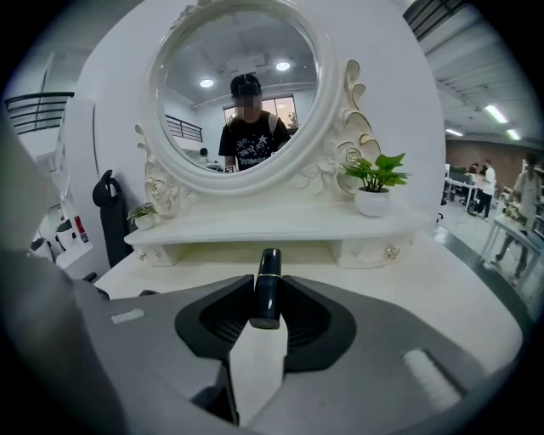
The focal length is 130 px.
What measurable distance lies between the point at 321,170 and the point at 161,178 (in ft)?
1.37

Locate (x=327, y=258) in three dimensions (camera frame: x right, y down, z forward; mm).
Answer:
(117, 89, 240)

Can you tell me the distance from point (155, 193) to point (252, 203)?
0.951 ft

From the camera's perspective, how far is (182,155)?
0.955 ft

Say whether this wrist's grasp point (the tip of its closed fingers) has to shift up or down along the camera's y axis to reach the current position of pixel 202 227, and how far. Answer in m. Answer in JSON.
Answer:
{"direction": "up", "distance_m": 0.026}

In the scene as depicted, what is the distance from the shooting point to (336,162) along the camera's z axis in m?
0.23

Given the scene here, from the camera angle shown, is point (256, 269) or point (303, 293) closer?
point (303, 293)

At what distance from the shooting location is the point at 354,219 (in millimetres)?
192

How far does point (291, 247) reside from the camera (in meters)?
0.29

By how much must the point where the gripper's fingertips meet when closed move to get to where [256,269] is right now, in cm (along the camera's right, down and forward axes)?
(-2.0, 5.7, 13.8)

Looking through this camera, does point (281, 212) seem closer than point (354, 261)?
No

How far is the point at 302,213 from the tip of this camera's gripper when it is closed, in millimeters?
168

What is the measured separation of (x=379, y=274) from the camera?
172 millimetres

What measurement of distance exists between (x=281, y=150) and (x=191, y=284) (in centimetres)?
32.5

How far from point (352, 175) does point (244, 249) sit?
28.3 centimetres

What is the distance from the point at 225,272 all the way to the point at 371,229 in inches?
10.76

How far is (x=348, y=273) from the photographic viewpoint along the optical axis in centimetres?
19.5

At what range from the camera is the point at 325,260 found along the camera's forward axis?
0.777 feet

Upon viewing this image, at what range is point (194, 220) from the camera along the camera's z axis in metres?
0.31

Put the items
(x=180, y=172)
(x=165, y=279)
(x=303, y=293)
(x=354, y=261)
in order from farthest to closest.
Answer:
(x=180, y=172) > (x=165, y=279) > (x=354, y=261) > (x=303, y=293)

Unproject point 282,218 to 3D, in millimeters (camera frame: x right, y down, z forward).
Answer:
(24, 7, 237)

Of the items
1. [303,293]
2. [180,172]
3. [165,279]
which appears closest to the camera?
[303,293]

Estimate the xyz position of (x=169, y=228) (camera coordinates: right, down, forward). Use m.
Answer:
(-0.259, 0.035, 0.283)

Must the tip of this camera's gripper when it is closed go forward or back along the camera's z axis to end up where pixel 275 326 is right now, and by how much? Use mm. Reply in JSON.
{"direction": "back", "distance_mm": 20}

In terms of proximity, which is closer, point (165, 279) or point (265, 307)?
point (265, 307)

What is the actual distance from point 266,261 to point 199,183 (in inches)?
10.32

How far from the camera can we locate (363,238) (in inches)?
6.28
